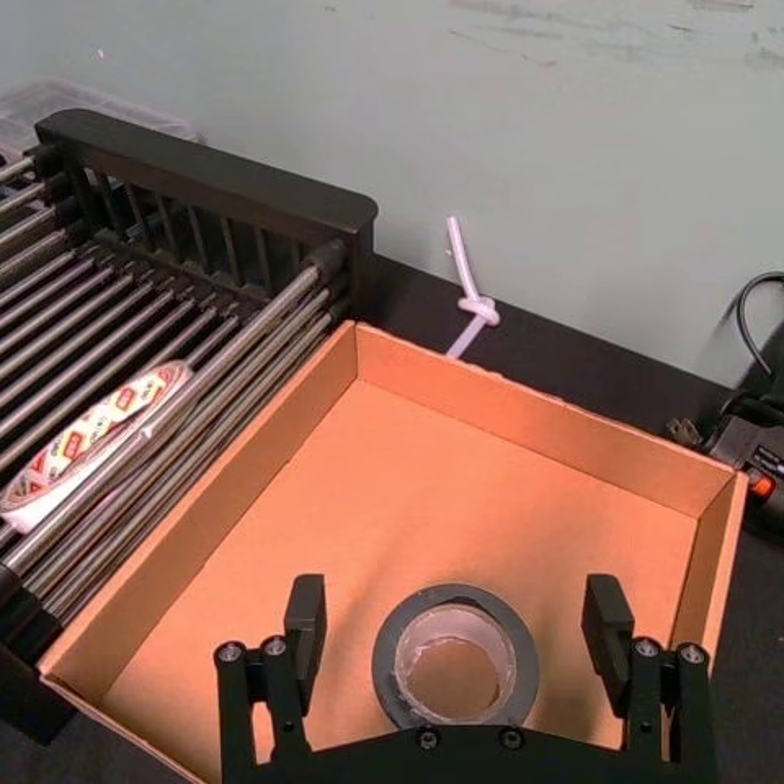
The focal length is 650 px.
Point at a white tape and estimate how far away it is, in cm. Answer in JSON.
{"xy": [72, 456], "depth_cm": 29.2}
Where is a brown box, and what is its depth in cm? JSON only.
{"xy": [402, 469], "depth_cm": 31.6}
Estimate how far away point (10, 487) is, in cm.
26.8
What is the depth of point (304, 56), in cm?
37.8
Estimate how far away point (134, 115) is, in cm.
46.1
